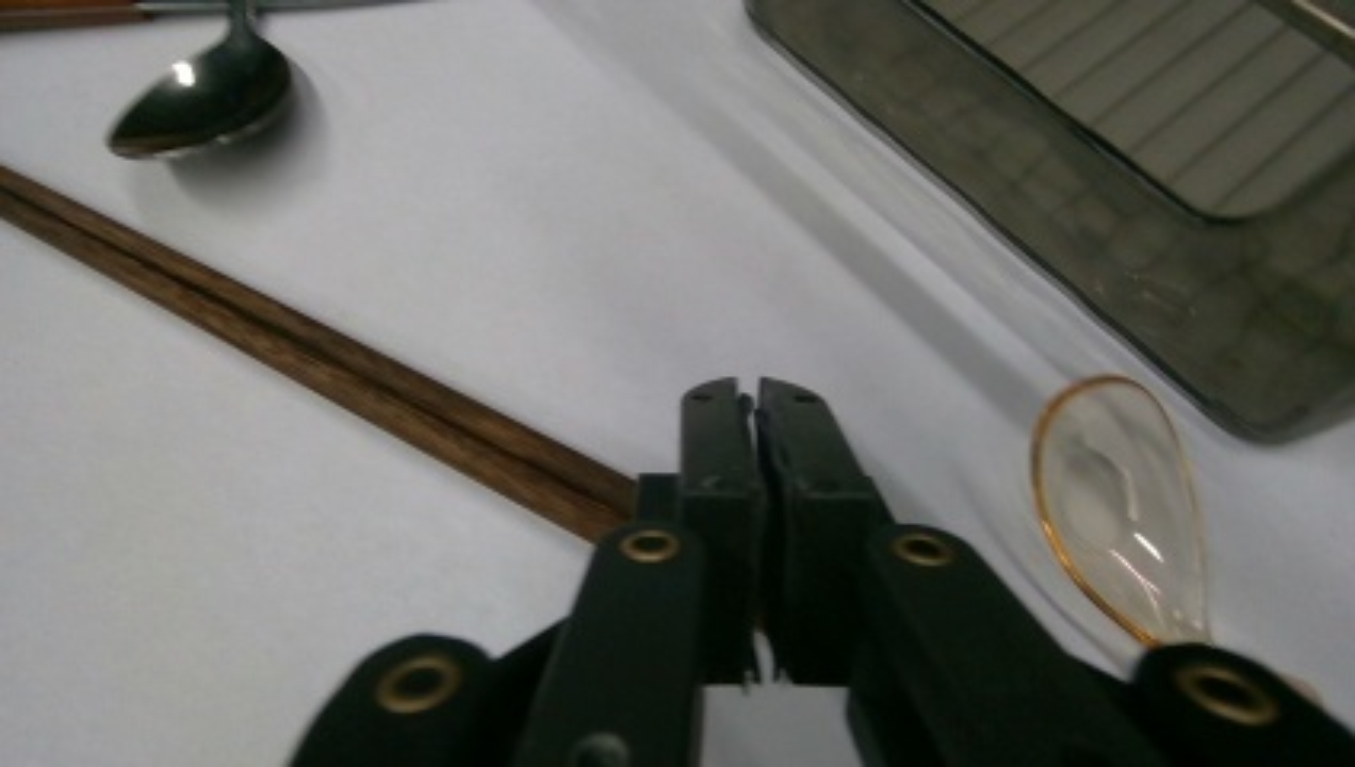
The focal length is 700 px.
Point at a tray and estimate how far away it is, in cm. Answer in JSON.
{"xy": [1084, 177], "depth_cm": 12.0}
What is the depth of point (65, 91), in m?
0.17
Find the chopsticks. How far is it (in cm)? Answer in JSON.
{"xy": [321, 365], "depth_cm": 13.4}
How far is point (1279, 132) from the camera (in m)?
0.15
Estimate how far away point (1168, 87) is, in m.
0.16
